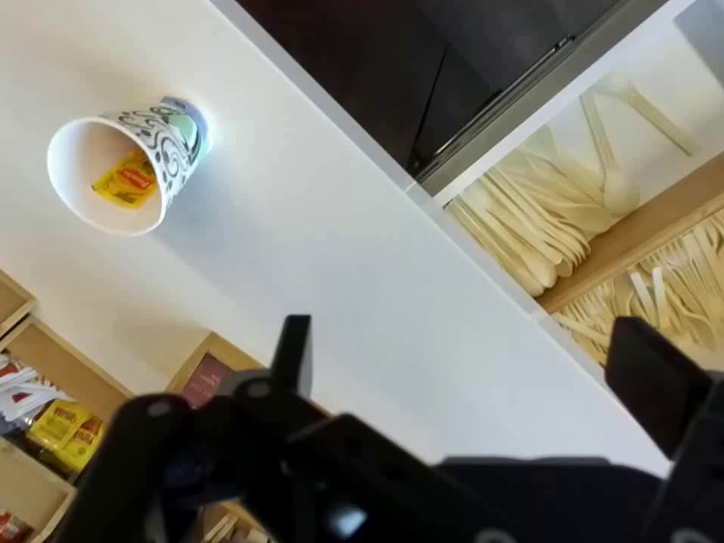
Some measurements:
Of the two, the spot at pixel x=538, y=467 and the divider at x=682, y=215, which is closest to the camera?
=> spot at pixel x=538, y=467
What's the depth to the spot at pixel x=155, y=160 in cm? Leave out the unit.
=> 37.4
I'd like to know which is nearer the camera: the spot at pixel x=156, y=98 or the spot at pixel x=526, y=82.
=> spot at pixel x=156, y=98
depth from camera for the spot at pixel x=196, y=470
Give it in cm. Leave out the unit.
=> 11.0
Guess how far the spot at pixel x=154, y=345 is from the lens. Give it in cm. Leave out the unit.
=> 63.1
